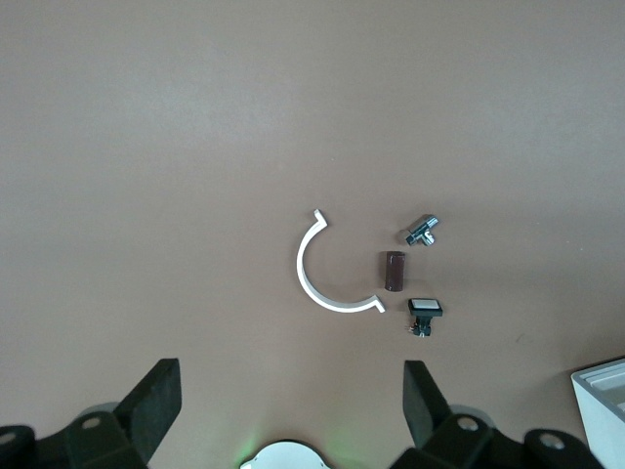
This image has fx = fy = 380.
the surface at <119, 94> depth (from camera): 0.584 metres
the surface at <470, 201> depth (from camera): 0.597 metres
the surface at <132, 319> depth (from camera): 0.671 metres
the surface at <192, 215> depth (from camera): 0.623 metres
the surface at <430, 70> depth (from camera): 0.557 metres
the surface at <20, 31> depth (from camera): 0.570 metres
